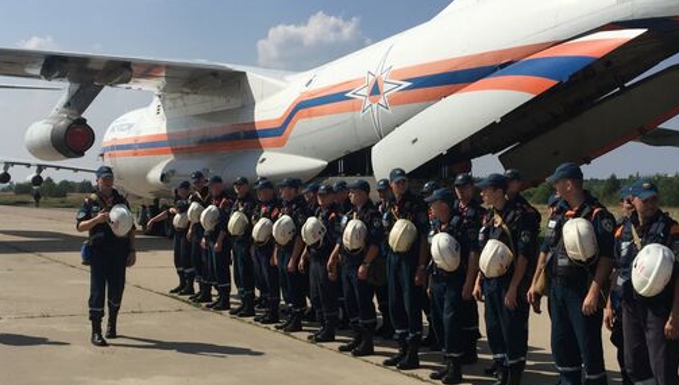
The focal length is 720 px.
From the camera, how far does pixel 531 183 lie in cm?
1053

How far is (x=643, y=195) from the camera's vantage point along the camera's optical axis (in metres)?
4.29

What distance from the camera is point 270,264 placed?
7736 mm

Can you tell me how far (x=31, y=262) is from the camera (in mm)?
12370

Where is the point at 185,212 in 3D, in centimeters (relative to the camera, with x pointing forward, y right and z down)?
(918, -199, 26)

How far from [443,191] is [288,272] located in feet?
7.87

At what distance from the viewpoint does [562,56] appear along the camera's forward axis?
8083mm

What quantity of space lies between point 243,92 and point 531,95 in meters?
7.65

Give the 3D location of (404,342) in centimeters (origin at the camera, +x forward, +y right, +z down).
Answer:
(605, 55, 126)

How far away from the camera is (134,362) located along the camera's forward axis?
19.3 feet

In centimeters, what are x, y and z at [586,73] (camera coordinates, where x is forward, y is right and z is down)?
(875, 300, -144)

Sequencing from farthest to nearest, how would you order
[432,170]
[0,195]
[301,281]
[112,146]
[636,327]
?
[0,195]
[112,146]
[432,170]
[301,281]
[636,327]

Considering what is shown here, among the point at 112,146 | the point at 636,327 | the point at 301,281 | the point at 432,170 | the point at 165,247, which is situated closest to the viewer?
the point at 636,327

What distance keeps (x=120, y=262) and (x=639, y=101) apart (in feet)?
22.0

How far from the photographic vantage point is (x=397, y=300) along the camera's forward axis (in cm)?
611

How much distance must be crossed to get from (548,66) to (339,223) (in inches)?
126

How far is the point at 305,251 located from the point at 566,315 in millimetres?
3085

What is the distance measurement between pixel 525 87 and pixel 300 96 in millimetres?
5235

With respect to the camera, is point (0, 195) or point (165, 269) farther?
point (0, 195)

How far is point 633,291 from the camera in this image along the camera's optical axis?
4237mm

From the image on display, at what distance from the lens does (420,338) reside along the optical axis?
600 cm

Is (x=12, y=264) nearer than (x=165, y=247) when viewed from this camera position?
Yes

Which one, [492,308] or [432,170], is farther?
[432,170]
